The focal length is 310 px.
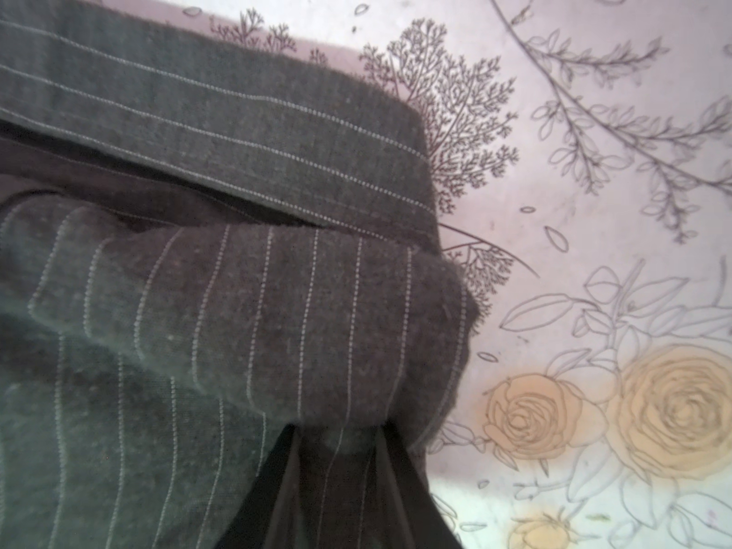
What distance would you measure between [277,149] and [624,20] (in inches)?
3.87

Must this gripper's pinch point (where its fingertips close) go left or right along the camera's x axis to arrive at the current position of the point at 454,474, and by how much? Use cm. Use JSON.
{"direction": "right", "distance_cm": 3.8}

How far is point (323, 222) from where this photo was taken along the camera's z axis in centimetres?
9.4

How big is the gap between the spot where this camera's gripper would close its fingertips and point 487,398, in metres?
0.05

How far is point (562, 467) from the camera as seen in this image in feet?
0.34

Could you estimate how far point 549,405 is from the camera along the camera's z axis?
10.1 centimetres

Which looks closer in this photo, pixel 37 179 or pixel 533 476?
pixel 37 179

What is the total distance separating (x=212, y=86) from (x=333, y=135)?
39 mm

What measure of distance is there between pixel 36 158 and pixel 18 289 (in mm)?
42

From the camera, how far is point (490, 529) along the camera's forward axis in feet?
0.35

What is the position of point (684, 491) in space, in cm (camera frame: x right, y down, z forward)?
(9.4, 6.1, 10.3)

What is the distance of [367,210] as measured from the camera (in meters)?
0.09

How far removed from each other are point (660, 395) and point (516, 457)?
0.145 ft

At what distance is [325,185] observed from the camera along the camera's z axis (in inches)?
3.64

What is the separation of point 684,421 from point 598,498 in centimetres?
3.3

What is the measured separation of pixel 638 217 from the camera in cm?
9.3

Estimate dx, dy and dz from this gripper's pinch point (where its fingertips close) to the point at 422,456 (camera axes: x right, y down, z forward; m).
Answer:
(0.027, 0.005, 0.005)

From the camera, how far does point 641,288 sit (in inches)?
3.76

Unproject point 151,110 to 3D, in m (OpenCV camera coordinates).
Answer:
(-0.065, -0.046, 0.086)

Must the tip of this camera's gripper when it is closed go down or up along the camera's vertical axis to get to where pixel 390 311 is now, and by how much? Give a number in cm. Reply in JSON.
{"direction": "up", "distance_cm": 3.9}

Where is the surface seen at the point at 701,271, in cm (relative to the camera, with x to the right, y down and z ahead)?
(9.2, -0.1, 9.4)

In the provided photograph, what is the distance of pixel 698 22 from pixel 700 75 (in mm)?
12

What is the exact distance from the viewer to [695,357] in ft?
0.32
